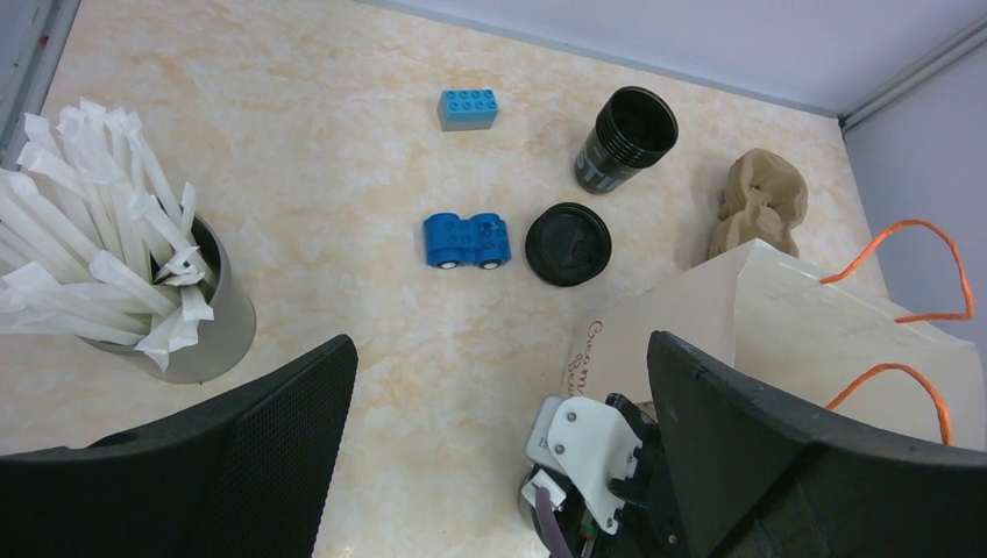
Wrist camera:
Is the paper bag seen at (803, 331) leftward or rightward of the gripper?
Right.
Would a 3 in advance of the TCP along its approach vector fall short of the paper bag seen at (803, 331)? Return a boolean.
True
Does the end effector need a leftward or rightward shift to align with the blue toy car seen at (463, 241)?
Left.
Does the black lid seen at (567, 243) appear on the right-hand side relative to the gripper? Return a boolean.
True
